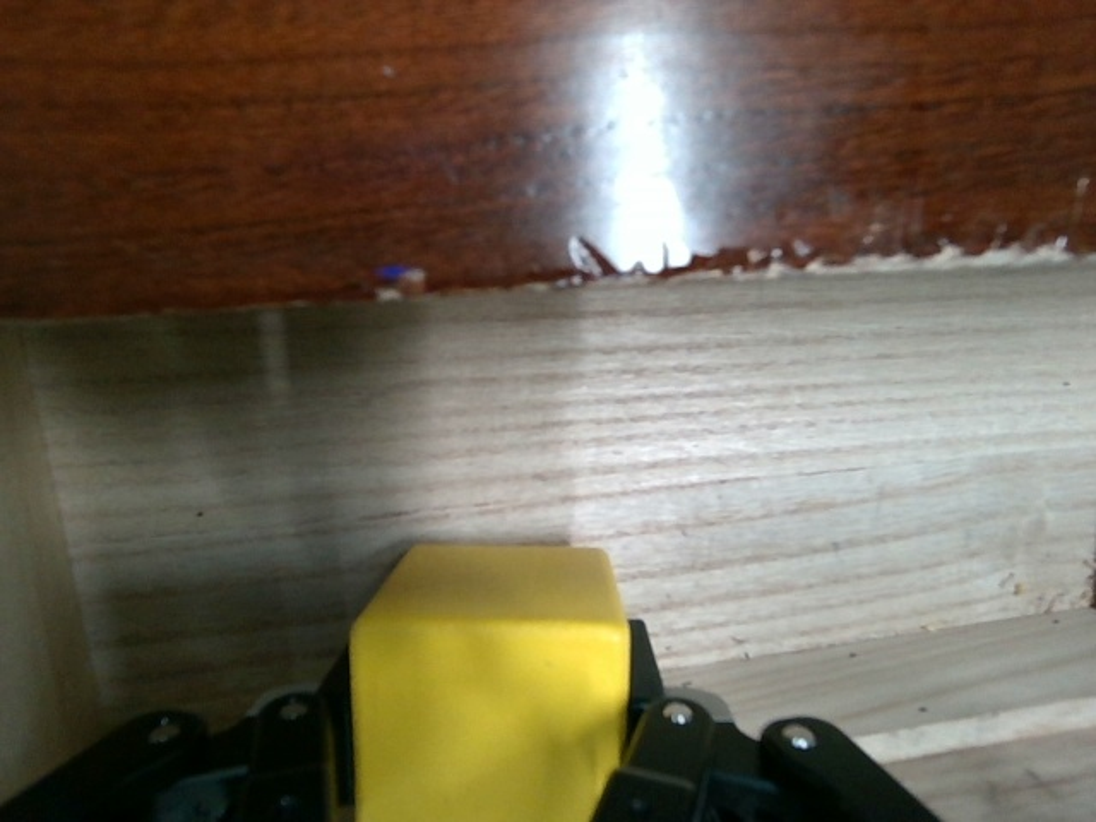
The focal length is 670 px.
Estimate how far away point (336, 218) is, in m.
0.08
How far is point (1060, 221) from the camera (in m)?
0.09
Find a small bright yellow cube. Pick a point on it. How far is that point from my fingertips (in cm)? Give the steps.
Where the fingertips would meet: at (508, 655), depth: about 16.4 cm
Small bright yellow cube: at (488, 649), depth: about 12.2 cm
Ahead = object depth - fingertip depth = 12.2 - 16.4 = -4.2 cm
Right of the fingertips: about -0.1 cm
Down from the fingertips: about -1.6 cm
Distance = sqrt(ahead^2 + right^2 + down^2) = sqrt((-4.2)^2 + (-0.1)^2 + (-1.6)^2) = 4.5 cm
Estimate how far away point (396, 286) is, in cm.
8.0
